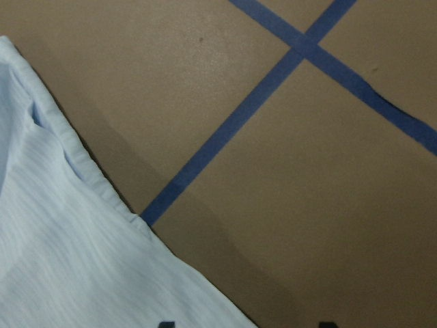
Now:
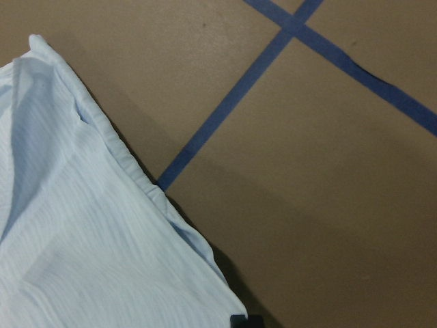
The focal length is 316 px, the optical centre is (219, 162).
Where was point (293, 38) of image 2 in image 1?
[304, 60]
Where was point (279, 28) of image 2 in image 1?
[288, 48]
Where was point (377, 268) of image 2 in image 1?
out of view
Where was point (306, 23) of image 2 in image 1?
[319, 44]
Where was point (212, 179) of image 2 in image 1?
[203, 220]
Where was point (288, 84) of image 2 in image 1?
[297, 112]
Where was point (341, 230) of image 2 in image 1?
[358, 291]
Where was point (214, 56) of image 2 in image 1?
[211, 75]
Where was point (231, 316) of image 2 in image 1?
out of view
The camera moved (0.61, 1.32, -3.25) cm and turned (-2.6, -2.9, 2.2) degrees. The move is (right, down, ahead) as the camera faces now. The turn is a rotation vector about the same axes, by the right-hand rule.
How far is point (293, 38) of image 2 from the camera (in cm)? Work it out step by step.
Same point in image 1: (304, 60)
Lens distortion: small
Without the rotation = (304, 60) rotated by (2.6, 2.9, -2.2) degrees = (319, 39)
Parallax in x = 319 - 293 = 26 px
Pixels from centre = 319 - 219 = 100 px
Depth = (focal length * move right - pixels from centre * move ahead) / parallax = (316 * 0.61 - 100 * (-3.25)) / 26 = (192.76 - (-325)) / 26 = 517.76 / 26 = 19.9 cm
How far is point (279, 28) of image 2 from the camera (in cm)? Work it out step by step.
Same point in image 1: (288, 48)
Lens distortion: small
Without the rotation = (288, 48) rotated by (2.6, 2.9, -2.2) degrees = (301, 27)
Parallax in x = 301 - 279 = 22 px
Pixels from centre = 301 - 219 = 82 px
Depth = (focal length * move right - pixels from centre * move ahead) / parallax = (316 * 0.61 - 82 * (-3.25)) / 22 = (192.76 - (-266.5)) / 22 = 459.26 / 22 = 20.9 cm
